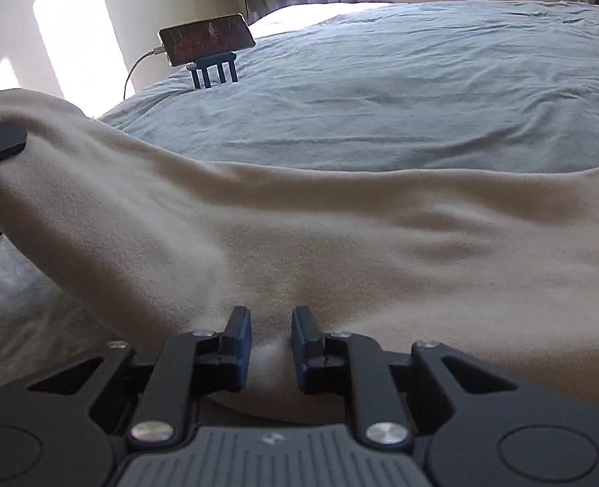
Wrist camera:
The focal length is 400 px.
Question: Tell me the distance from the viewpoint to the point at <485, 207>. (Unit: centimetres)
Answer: Close to 17.7 centimetres.

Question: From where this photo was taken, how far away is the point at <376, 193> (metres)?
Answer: It's 0.189 metres away.

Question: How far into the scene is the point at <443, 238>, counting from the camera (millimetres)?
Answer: It's about 168 millimetres away.

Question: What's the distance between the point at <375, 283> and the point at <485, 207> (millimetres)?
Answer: Best guess: 72 millimetres.

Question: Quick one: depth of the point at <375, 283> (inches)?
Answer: Its depth is about 6.0 inches.

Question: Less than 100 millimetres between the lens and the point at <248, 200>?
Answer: no

